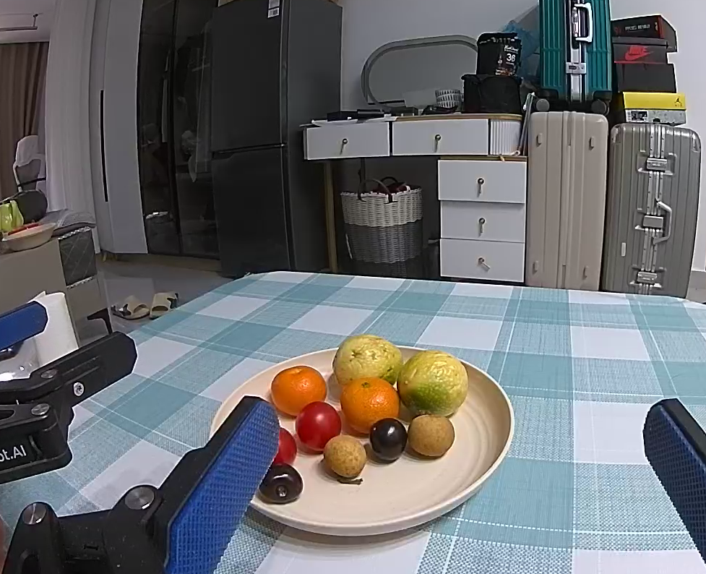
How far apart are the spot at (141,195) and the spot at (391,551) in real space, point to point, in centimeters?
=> 297.9 cm
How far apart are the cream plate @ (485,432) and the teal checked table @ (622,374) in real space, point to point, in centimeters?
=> 15.2 cm
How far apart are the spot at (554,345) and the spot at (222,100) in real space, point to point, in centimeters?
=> 214.0 cm
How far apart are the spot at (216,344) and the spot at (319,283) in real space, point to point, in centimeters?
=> 21.1 cm
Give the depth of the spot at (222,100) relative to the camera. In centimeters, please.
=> 206.7 cm
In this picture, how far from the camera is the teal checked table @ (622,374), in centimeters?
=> 32.3 cm
